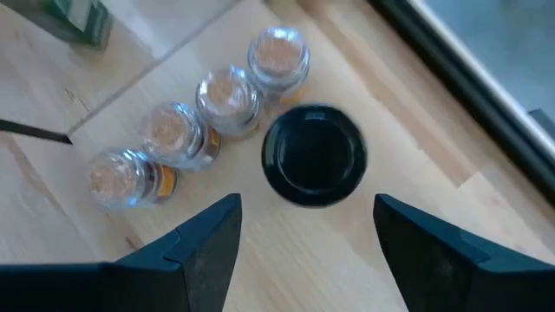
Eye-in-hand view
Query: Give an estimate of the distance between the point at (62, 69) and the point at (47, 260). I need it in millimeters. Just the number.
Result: 190
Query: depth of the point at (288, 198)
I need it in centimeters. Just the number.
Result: 11.6
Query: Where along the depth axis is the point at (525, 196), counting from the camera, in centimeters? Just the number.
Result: 25.6
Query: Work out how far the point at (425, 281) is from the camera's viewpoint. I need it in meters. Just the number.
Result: 0.074
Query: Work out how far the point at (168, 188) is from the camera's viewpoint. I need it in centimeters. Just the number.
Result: 20.6
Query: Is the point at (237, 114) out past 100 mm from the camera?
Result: yep
